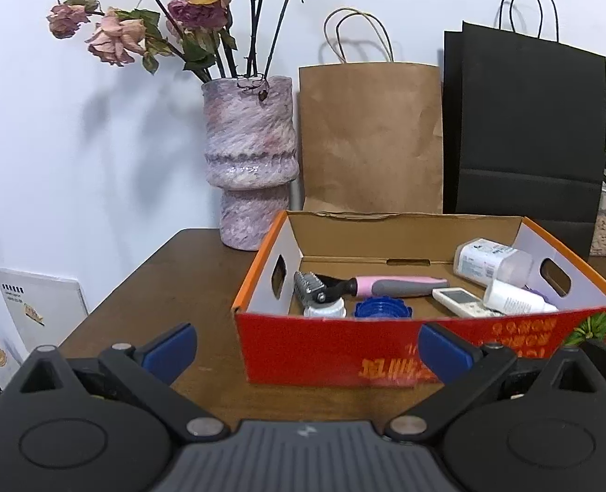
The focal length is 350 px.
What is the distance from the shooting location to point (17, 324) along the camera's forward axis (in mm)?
835

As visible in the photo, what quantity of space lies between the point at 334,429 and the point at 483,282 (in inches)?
14.32

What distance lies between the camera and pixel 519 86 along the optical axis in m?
0.36

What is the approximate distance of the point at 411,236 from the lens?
429 mm

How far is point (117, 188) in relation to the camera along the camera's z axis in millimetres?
613

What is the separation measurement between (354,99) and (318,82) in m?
0.06

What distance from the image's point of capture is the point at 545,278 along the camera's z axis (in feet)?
1.10

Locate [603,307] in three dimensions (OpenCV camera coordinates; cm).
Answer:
(24.3, 5.1, 20.0)

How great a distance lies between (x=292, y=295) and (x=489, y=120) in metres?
0.33

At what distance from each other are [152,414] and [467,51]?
0.47m

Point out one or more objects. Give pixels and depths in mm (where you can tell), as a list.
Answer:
- white remote [464, 301]: 326 mm
- brown table [156, 297]: 379 mm
- brown paper bag [371, 138]: 456 mm
- pink-handled pet comb [385, 286]: 347 mm
- black paper bag [525, 134]: 379 mm
- white cap [324, 312]

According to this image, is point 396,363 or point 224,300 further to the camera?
point 224,300

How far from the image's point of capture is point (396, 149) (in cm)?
45.1

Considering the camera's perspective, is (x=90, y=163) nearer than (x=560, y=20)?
No

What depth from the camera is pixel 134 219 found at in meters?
0.63

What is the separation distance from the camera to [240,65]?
1.625ft

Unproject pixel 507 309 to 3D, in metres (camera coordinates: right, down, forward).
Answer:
(0.189, 0.059, 0.278)

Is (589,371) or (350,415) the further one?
(350,415)
